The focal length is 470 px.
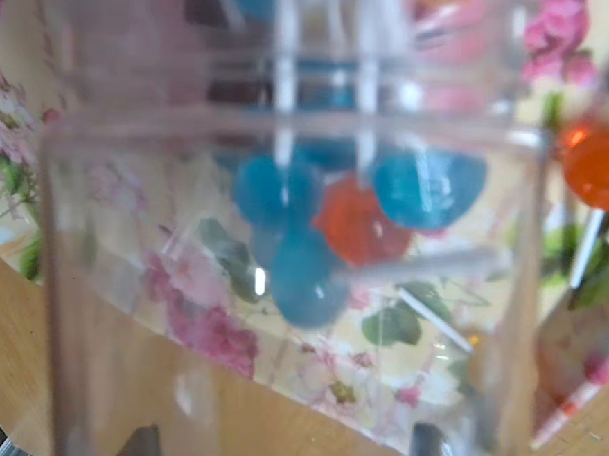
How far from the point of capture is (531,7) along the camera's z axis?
81 millimetres

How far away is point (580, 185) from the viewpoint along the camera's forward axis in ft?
0.308

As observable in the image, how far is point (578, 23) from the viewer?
0.081 meters

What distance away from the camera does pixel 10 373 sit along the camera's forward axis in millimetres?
325

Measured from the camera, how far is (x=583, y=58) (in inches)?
3.32

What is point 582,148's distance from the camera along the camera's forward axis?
9.2 centimetres

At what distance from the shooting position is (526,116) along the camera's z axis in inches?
3.68

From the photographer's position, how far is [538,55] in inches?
3.39

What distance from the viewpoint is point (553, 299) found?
123 millimetres
